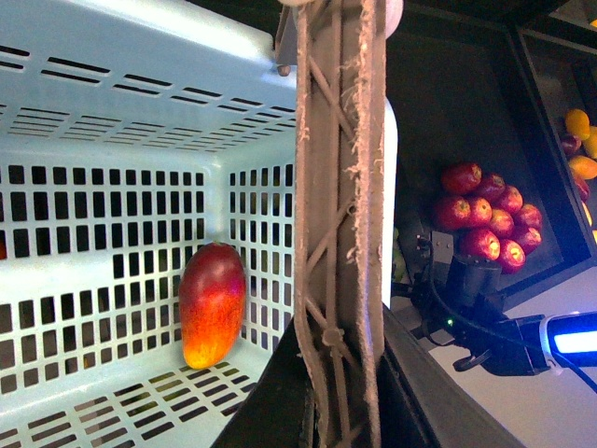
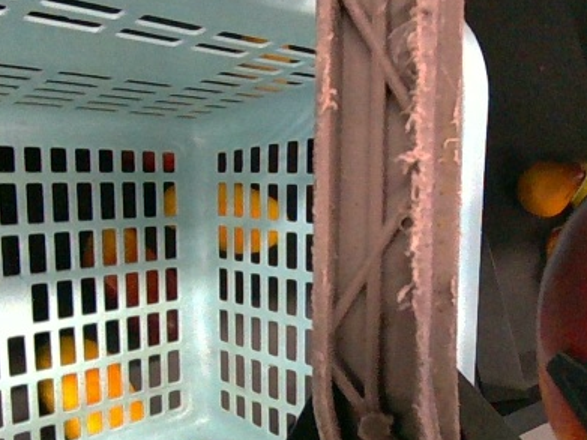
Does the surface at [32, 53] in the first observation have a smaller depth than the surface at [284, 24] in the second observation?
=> yes
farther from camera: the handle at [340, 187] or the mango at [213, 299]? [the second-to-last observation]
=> the mango
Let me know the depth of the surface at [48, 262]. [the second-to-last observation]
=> 11.6in
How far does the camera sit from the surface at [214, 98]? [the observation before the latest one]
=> 8.0in
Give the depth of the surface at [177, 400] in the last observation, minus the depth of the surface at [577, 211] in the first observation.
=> -21.4in
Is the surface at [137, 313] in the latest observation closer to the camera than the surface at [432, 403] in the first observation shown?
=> no
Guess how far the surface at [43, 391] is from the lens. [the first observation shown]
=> 11.7in
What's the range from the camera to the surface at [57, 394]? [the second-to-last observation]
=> 12.0in
